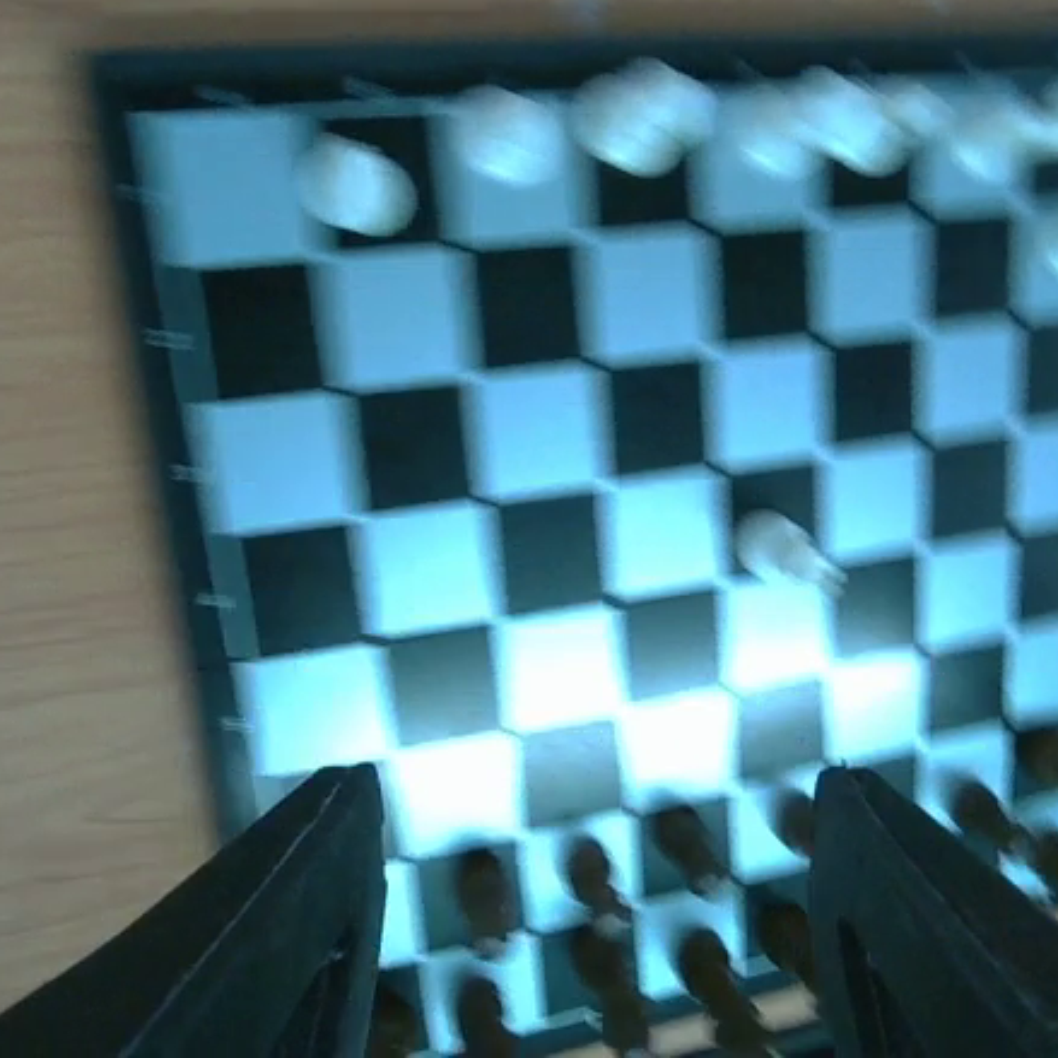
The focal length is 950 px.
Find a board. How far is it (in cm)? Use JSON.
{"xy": [466, 449], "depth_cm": 23.6}
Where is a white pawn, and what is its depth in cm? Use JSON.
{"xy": [777, 550], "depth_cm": 26.2}
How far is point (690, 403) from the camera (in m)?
0.248
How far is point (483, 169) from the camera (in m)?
0.223
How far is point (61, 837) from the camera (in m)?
0.246
